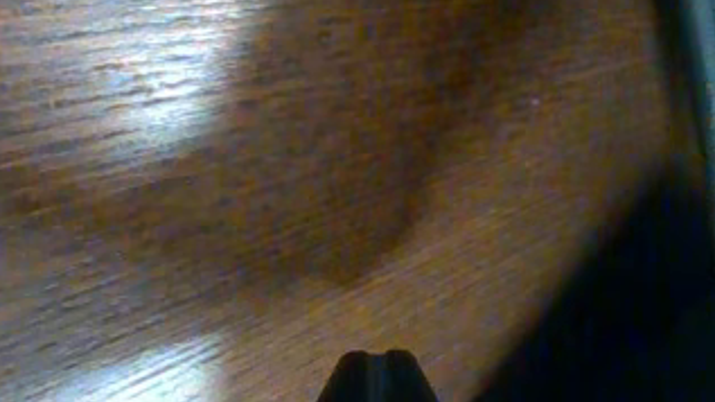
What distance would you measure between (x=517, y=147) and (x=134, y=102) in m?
0.071

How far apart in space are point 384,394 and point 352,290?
33 mm

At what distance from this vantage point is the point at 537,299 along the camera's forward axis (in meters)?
0.155

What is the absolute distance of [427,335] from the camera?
0.432 ft

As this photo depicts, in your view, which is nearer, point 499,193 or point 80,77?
point 80,77

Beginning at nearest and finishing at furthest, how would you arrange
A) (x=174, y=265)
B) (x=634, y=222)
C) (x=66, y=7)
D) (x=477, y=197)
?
(x=66, y=7), (x=174, y=265), (x=477, y=197), (x=634, y=222)

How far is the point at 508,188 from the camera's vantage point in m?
0.128

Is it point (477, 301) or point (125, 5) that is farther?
point (477, 301)

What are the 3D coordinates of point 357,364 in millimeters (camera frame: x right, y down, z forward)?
(0, 19, 89)

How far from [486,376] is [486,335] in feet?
0.040

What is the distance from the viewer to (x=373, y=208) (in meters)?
0.107

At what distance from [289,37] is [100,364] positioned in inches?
1.73

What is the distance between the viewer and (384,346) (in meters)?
0.125

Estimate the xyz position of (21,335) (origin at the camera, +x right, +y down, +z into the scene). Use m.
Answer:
(-0.035, 0.014, 0.080)

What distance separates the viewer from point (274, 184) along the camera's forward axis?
0.093 meters

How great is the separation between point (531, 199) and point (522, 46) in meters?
0.034

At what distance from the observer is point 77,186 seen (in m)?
0.076

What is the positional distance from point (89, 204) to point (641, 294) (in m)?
0.153

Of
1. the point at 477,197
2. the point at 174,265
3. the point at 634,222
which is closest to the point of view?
the point at 174,265

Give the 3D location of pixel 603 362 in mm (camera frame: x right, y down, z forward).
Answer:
(60, 39, 179)

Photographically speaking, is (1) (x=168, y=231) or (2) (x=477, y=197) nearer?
(1) (x=168, y=231)

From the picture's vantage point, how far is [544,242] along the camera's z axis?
0.145m

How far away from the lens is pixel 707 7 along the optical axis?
0.261 ft
